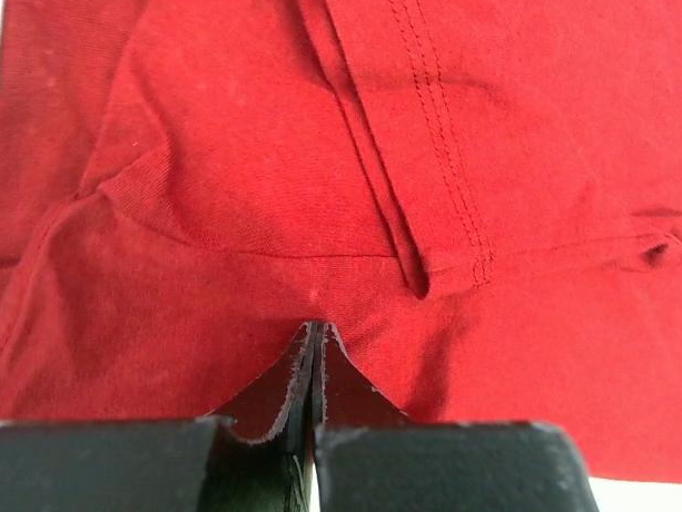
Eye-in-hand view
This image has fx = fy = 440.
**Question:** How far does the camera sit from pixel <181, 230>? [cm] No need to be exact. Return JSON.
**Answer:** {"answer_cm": 13}

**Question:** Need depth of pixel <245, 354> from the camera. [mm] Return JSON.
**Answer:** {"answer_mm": 138}

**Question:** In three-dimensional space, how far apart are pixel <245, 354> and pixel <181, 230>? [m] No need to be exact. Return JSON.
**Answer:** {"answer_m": 0.04}

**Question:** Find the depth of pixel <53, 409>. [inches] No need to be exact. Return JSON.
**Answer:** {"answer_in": 5}

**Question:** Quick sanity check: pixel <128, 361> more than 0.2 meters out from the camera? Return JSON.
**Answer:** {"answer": false}

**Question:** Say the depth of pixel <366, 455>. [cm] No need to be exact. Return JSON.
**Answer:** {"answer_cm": 3}

